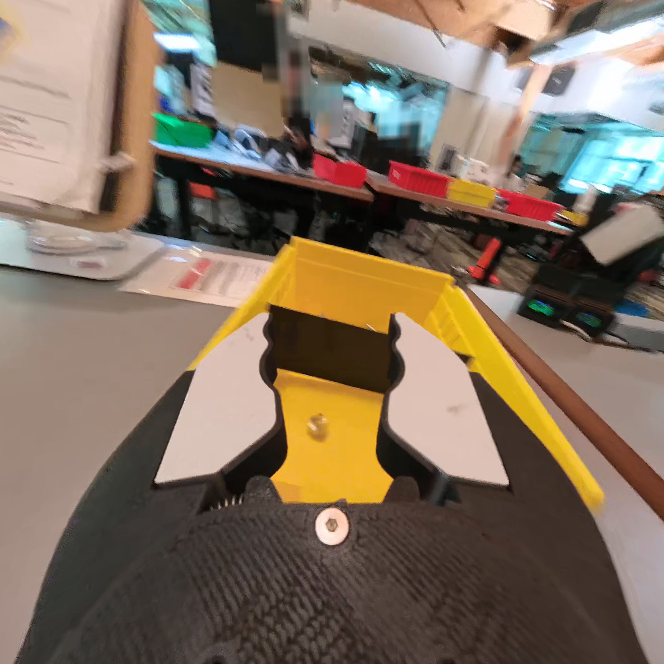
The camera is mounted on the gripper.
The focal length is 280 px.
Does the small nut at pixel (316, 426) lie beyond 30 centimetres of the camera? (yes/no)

No

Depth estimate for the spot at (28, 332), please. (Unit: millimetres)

Somewhere near 274 millimetres.

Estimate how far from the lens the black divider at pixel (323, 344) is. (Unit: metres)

Estimated at 0.271 metres.

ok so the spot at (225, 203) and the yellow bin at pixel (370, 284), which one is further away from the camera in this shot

I think the spot at (225, 203).

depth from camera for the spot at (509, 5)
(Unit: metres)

I'd say 4.204 metres.

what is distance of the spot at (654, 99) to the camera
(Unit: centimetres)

Approximately 470.9 centimetres.

